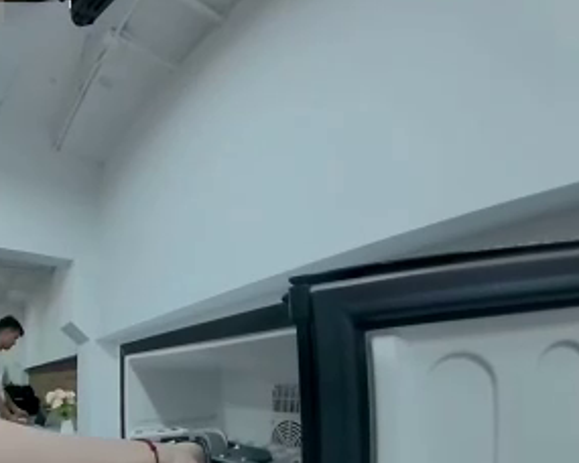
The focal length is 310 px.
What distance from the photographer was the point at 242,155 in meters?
1.224

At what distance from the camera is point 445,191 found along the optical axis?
0.730 metres

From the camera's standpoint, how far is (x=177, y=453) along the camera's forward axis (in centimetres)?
21.2

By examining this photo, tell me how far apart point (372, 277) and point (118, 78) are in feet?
7.380

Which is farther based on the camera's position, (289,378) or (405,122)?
(405,122)

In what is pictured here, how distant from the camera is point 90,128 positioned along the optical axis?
2.114 metres

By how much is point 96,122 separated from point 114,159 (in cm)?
31.6

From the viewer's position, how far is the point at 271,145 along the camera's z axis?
1135mm

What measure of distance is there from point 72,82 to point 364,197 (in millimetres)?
2204

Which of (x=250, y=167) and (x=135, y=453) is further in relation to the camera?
(x=250, y=167)

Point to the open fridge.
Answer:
(216, 388)

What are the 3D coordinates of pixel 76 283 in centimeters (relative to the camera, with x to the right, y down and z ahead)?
(-156.8, 30.5, 191.6)

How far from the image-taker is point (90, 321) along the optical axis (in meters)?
1.880

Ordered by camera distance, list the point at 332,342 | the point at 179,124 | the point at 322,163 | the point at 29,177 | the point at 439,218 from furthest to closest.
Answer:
the point at 29,177 > the point at 179,124 > the point at 322,163 > the point at 439,218 > the point at 332,342

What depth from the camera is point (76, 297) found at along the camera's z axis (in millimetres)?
1871

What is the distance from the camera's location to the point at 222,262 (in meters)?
1.146

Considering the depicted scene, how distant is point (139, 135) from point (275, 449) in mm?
2146

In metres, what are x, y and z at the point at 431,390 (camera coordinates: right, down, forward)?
(0.080, 0.078, 0.149)
